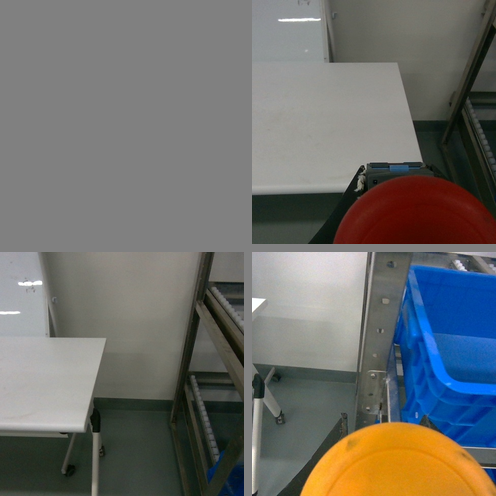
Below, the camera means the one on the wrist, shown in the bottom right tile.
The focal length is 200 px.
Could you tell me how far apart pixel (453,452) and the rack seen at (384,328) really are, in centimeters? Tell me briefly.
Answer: Just about 28.4 cm.
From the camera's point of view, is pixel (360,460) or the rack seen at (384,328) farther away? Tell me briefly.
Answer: My answer is the rack seen at (384,328).
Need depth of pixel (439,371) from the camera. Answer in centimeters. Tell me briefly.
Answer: Its depth is about 22.1 cm.
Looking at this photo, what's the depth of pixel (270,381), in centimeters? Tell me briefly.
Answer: 151.8 cm or so.
